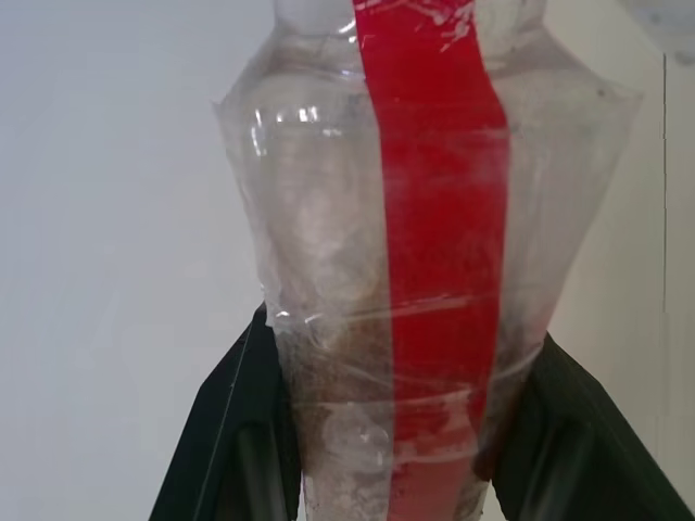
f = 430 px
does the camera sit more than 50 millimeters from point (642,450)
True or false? true
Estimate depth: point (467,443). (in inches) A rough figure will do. 3
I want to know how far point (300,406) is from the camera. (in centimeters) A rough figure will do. 7
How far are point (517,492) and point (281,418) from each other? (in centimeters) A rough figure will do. 4
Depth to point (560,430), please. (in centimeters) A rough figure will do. 6
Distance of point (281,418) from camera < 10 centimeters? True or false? true
